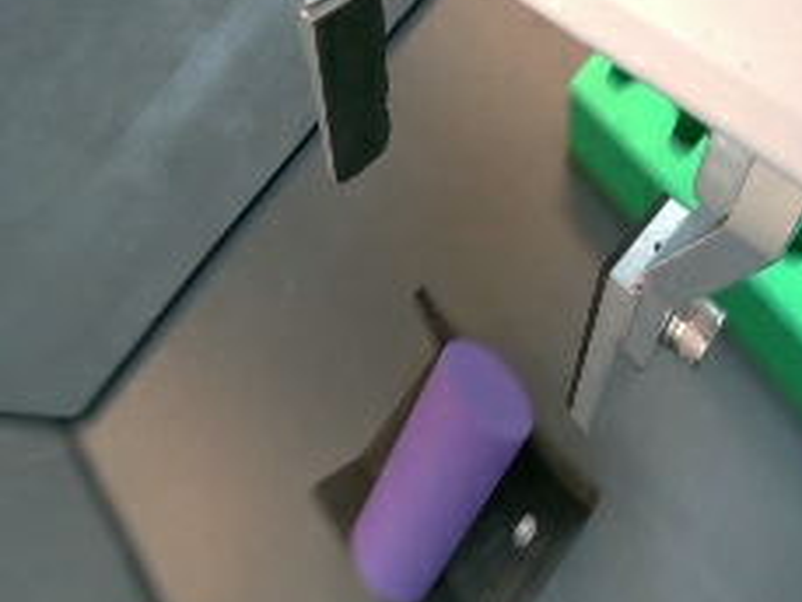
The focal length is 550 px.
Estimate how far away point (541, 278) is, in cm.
35.5
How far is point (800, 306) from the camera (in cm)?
27.1
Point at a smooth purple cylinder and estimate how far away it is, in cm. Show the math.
Pixel: (471, 414)
Edge pixels: (393, 454), (483, 500)
Size in pixels = √((483 - 393)² + (500 - 454)²) = 101 px
Physical size ≈ 4.6 cm
Distance = focal length × physical size / size in pixels = 550 × 4.6 / 101 = 25.0 cm
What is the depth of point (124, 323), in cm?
39.1
